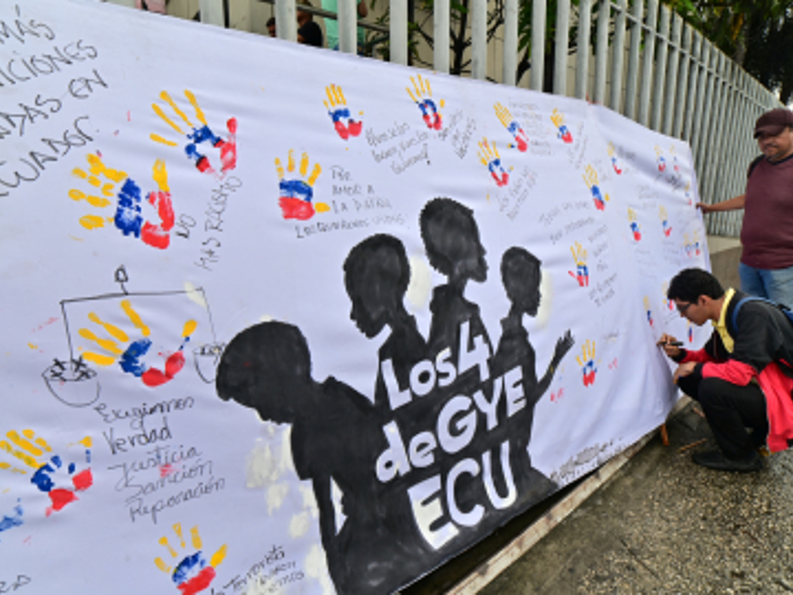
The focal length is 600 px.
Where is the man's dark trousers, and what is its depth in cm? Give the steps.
Pixel: (730, 413)
Edge pixels: (697, 375), (761, 446)
Apparent span = √((761 − 697)² + (446 − 375)²) = 96 px
Physical span ≈ 41.0 cm
Distance from the camera = focal length × physical span ÷ apparent span = 600 × 41.0 ÷ 96 = 256.2 cm
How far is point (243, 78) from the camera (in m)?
1.68
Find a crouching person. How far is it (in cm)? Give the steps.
Pixel: (745, 375)
Edge pixels: (692, 269), (780, 448)
Apparent span = √((780 − 692)² + (448 − 269)²) = 199 px
Physical span ≈ 84.0 cm
Distance from the camera = focal length × physical span ÷ apparent span = 600 × 84.0 ÷ 199 = 253.3 cm
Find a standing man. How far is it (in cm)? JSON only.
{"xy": [791, 217], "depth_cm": 295.2}
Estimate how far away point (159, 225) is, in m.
1.52
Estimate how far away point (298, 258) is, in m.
1.71
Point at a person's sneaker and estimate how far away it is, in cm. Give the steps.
Pixel: (728, 463)
Edge pixels: (692, 457), (763, 466)
Apparent span = √((763 − 692)² + (466 − 457)²) = 72 px
Physical span ≈ 32.0 cm
Distance from the camera = focal length × physical span ÷ apparent span = 600 × 32.0 ÷ 72 = 266.7 cm
